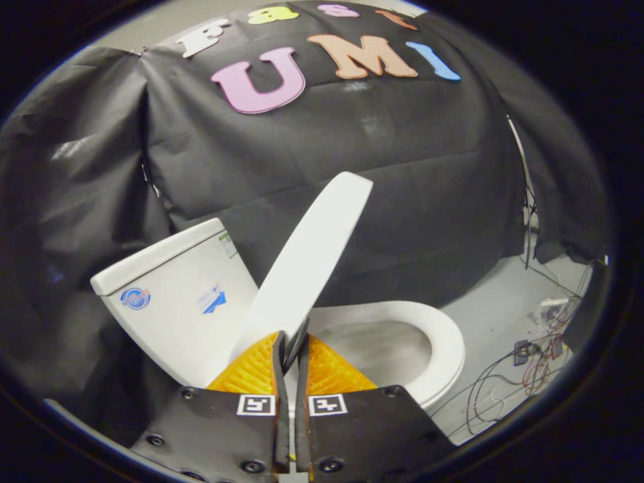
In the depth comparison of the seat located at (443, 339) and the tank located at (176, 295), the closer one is the seat.
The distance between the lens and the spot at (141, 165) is 0.50 m.
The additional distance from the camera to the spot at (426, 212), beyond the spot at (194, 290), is 0.32 m.
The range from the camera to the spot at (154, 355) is 0.21 m.
